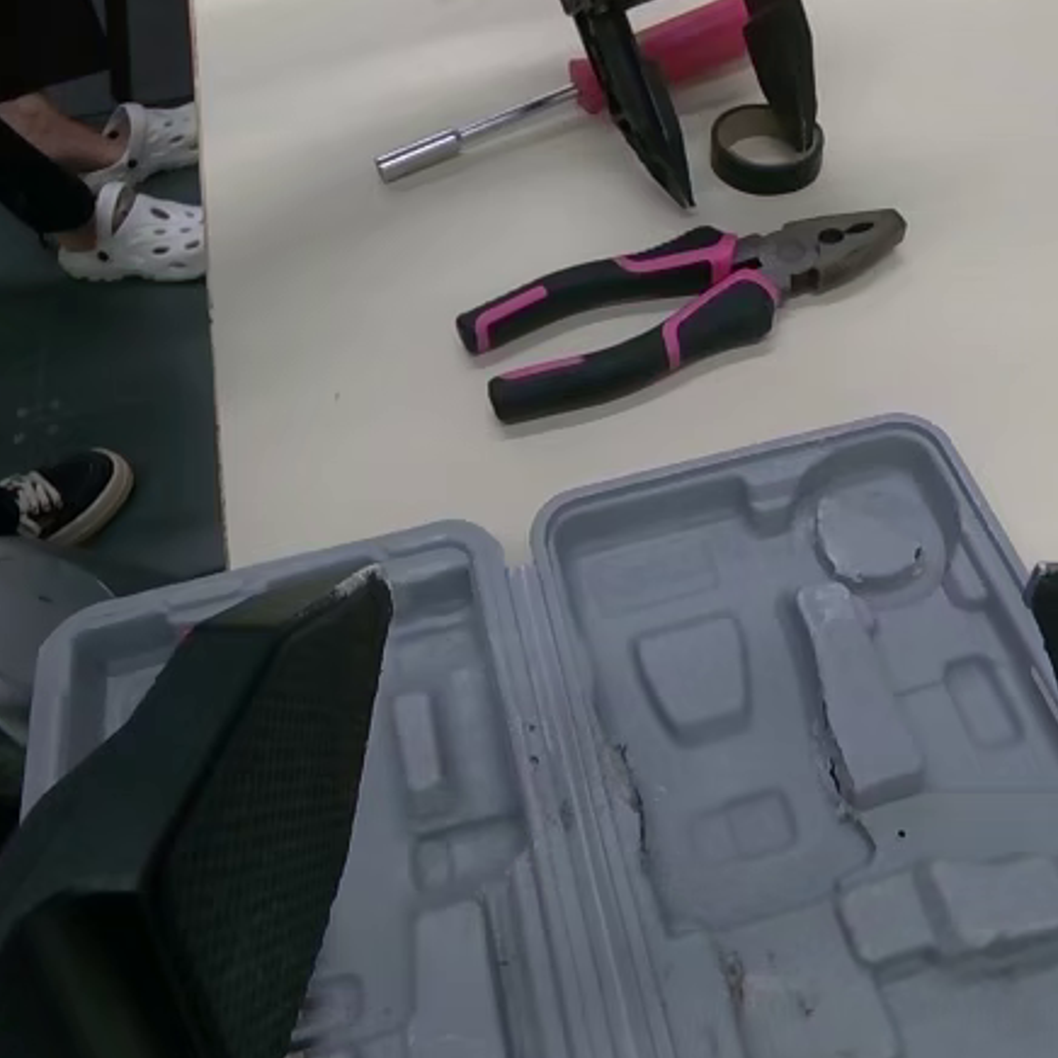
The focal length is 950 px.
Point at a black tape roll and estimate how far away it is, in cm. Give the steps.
Position in the image: (751, 175)
Edge pixels: (712, 150), (823, 150)
Size in pixels = 823 - 712 = 111 px
Real size ≈ 4.2 cm
Depth = focal length * real size / size in pixels = 950 * 4.2 / 111 = 35.9 cm
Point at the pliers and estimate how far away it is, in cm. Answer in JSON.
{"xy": [746, 277], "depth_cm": 30.6}
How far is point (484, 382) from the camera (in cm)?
31.3
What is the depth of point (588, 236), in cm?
35.3
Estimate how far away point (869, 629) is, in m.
0.24
